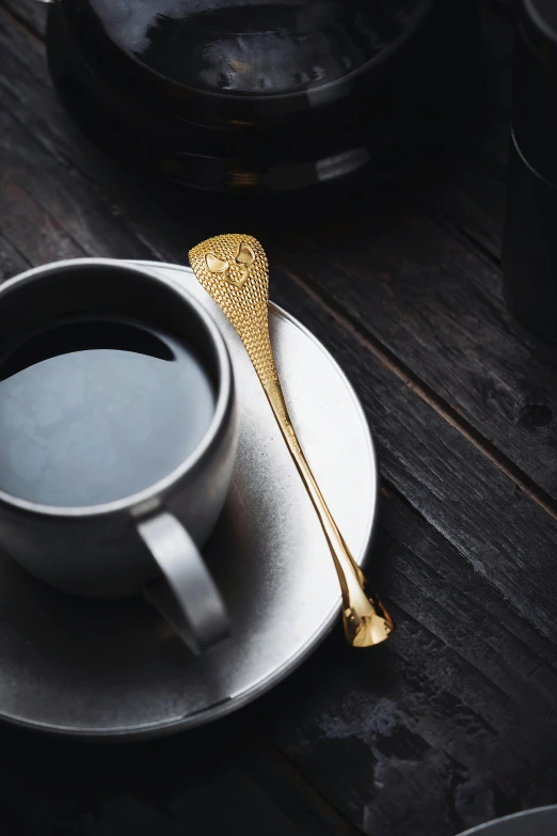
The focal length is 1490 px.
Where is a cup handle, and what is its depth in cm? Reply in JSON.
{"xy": [184, 584], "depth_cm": 35.0}
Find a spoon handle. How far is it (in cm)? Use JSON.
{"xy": [349, 572], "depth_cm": 40.2}
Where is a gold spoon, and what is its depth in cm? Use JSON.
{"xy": [251, 321], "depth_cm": 44.3}
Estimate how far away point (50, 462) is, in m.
0.397
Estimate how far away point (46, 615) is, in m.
0.405
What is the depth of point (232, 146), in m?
0.467
